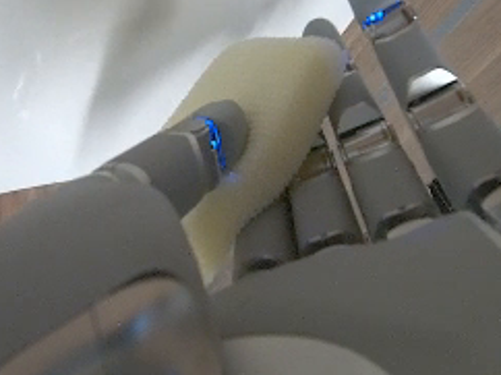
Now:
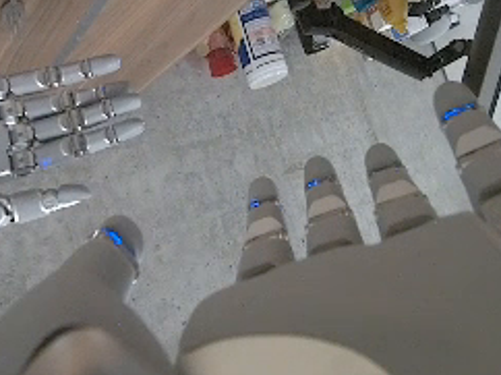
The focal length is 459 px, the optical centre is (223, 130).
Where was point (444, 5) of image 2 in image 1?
out of view
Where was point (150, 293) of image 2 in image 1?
out of view
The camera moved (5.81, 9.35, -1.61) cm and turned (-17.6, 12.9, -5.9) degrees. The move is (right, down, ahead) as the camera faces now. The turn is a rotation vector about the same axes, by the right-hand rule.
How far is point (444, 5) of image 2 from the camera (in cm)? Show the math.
Same point in image 1: out of view, so can't triangulate
Estimated depth ≈ 189.7 cm
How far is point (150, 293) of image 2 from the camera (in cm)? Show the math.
Same point in image 1: out of view, so can't triangulate
Estimated depth ≈ 100.9 cm
